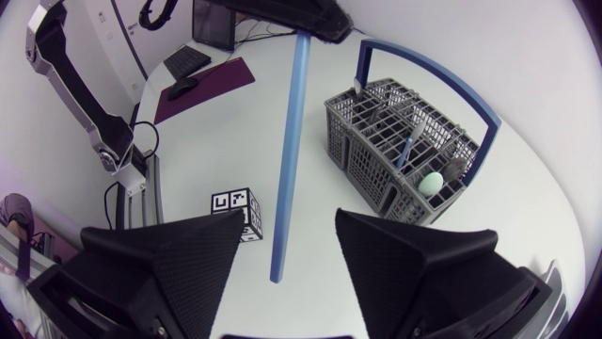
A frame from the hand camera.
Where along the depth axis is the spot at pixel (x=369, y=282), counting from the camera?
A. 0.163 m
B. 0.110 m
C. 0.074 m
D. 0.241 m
C. 0.074 m
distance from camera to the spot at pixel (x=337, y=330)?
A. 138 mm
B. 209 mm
B. 209 mm
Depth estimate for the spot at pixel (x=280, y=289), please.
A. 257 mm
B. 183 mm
A. 257 mm
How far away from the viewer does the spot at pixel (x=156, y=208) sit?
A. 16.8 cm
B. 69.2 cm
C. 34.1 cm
C. 34.1 cm
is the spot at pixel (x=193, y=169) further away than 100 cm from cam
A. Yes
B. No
B. No
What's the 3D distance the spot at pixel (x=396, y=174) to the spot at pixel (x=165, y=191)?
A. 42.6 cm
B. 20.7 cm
A. 42.6 cm
